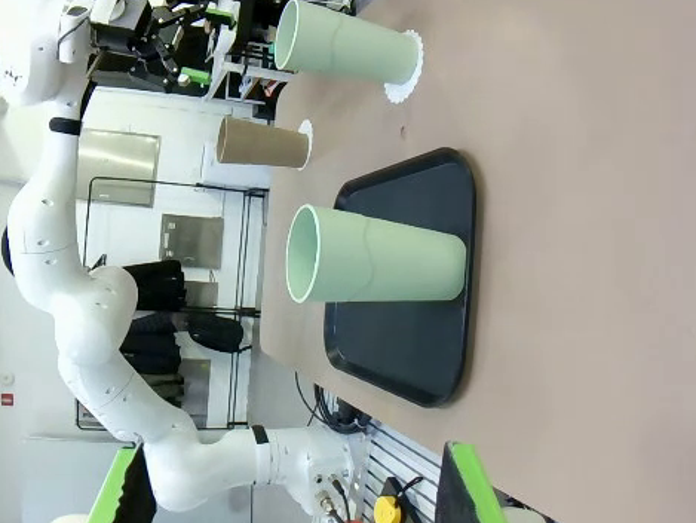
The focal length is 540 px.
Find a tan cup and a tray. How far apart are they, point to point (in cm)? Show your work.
Tan cup: pixel (244, 141), depth ≈ 90.2 cm
Tray: pixel (405, 348), depth ≈ 59.9 cm
Offset across the image ≈ 39.1 cm
Depth offset = 90.2 − 59.9 = 30.3 cm
Distance = √(offset across the image² + depth offset²) = √(39.1² + 30.3²) = 49.5 cm
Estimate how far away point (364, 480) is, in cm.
97.0
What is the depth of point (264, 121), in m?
4.365
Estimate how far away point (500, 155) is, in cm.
44.9
